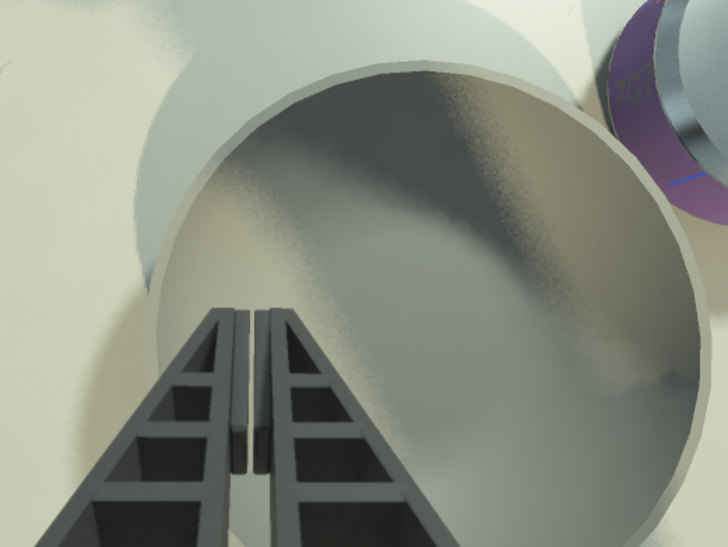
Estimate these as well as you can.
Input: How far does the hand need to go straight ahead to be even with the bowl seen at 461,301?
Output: About 3.3 inches.
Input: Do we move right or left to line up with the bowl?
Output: Right.
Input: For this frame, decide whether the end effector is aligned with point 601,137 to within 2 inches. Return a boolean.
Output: False
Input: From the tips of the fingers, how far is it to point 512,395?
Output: About 5.2 inches.
